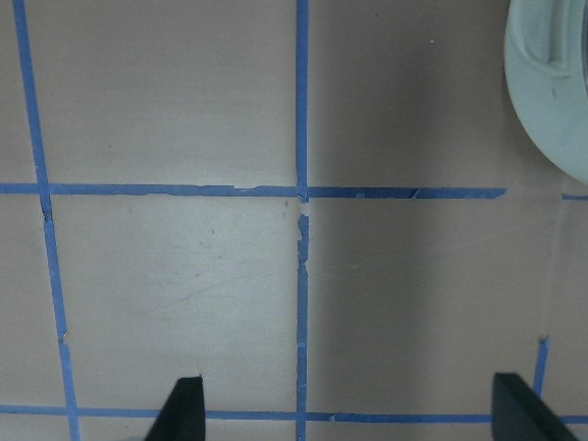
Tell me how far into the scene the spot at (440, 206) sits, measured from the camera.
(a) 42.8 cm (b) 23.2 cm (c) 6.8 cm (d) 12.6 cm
(a) 42.8 cm
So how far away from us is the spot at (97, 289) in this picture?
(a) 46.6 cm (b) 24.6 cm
(a) 46.6 cm
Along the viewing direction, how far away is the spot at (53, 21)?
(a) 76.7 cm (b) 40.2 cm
(b) 40.2 cm
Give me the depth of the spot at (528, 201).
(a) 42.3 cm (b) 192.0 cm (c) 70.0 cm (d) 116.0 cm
(a) 42.3 cm
